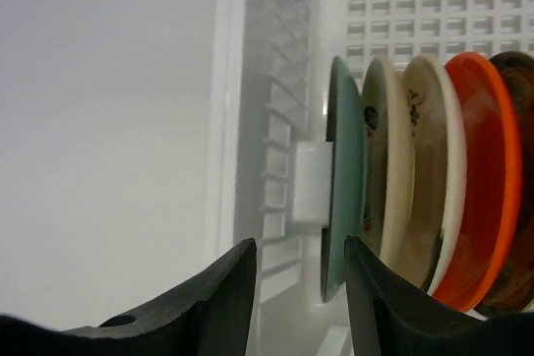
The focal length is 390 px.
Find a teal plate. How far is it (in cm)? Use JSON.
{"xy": [345, 119], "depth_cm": 19.4}
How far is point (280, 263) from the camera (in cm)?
27.3
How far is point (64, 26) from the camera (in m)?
0.39
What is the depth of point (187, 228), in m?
0.35
